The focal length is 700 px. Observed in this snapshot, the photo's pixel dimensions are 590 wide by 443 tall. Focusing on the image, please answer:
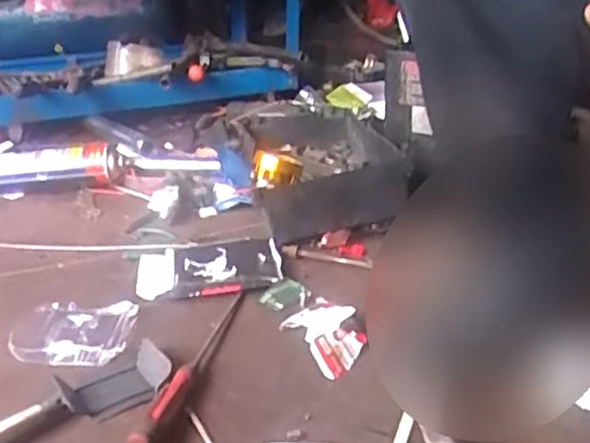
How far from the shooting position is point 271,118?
135.8 centimetres

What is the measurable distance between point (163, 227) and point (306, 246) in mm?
232

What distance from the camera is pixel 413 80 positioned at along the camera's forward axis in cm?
103.8

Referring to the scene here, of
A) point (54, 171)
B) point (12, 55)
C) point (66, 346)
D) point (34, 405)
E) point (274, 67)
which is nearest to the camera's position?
point (34, 405)

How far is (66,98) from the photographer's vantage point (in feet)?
5.115

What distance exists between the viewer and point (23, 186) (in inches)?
46.63

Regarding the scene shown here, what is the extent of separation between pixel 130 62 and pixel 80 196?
0.491 m

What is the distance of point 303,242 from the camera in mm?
948

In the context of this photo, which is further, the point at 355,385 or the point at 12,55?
the point at 12,55

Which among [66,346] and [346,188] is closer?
[66,346]

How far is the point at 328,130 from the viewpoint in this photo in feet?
4.187

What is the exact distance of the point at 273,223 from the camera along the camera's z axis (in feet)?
3.317

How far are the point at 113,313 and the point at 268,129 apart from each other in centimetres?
63.4

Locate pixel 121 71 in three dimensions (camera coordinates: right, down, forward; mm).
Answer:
(-365, -316, 1473)

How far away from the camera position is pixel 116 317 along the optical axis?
792 mm

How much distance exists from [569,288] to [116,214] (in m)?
0.707

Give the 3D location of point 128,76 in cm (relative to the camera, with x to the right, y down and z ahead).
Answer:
(-34.7, -30.5, 146.6)

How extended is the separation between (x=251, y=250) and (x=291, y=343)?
0.205 meters

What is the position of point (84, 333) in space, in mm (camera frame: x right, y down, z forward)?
(-230, 123, 772)

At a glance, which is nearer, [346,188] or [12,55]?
[346,188]

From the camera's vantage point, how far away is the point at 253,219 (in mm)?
1003

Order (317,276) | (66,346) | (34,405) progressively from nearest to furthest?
(34,405) → (66,346) → (317,276)

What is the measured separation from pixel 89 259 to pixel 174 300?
0.181m
